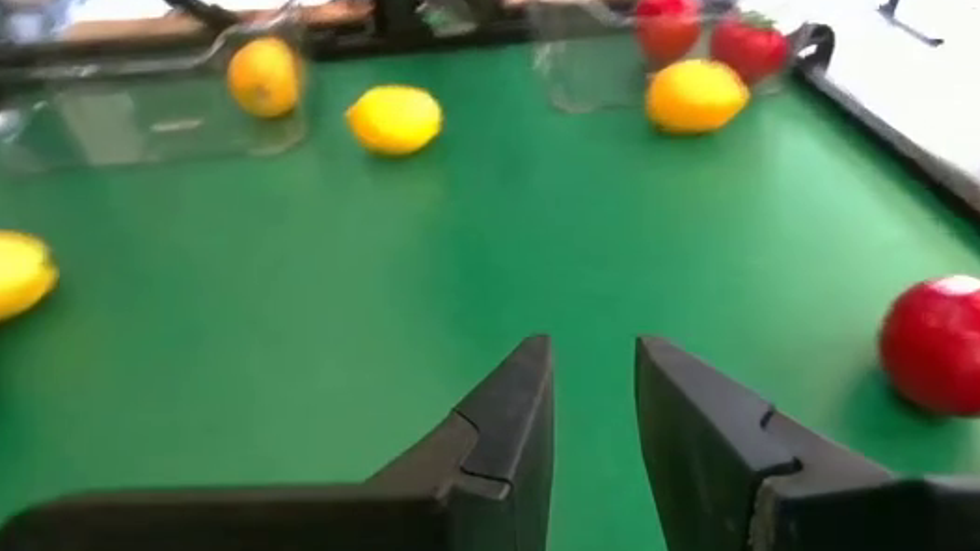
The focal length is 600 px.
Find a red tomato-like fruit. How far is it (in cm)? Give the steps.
Position in the image: (960, 335)
Endpoints: (962, 276), (962, 416)
Apparent span = 416 - 276 = 140 px
Physical span ~ 6.8 cm
Distance = focal length * physical span / apparent span = 600 * 6.8 / 140 = 29.1 cm
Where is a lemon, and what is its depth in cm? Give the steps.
Position in the image: (695, 97)
Endpoints: (647, 96), (748, 96)
Apparent span = 748 - 647 = 101 px
Physical span ~ 8.1 cm
Distance = focal length * physical span / apparent span = 600 * 8.1 / 101 = 48.1 cm
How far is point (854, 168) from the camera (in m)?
0.480
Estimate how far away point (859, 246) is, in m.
0.409
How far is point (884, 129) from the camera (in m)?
0.497
